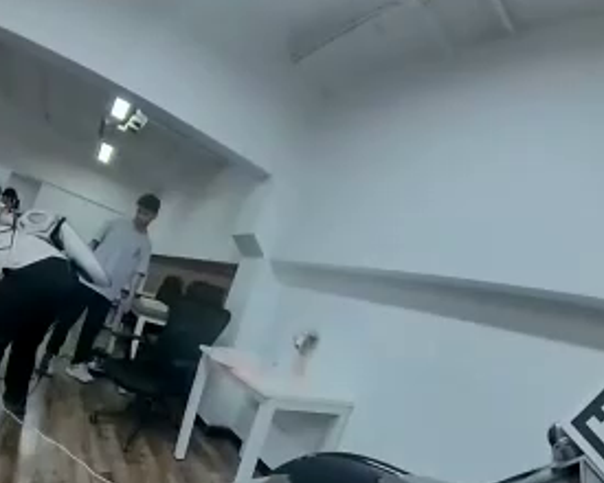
- the spot at pixel 497,40 depth (from camera): 1.9 m
- the spot at pixel 332,137 depth: 2.8 m
- the spot at pixel 299,220 camera range: 2.6 m
- measured depth of the spot at pixel 244,295: 2.7 m
- camera range to the spot at pixel 403,102: 2.3 m
- depth of the spot at pixel 299,211: 2.7 m
- the spot at pixel 332,137–the spot at pixel 299,220 distance: 0.8 m
- 3D distance between the spot at pixel 299,211 and the spot at pixel 244,295: 0.8 m
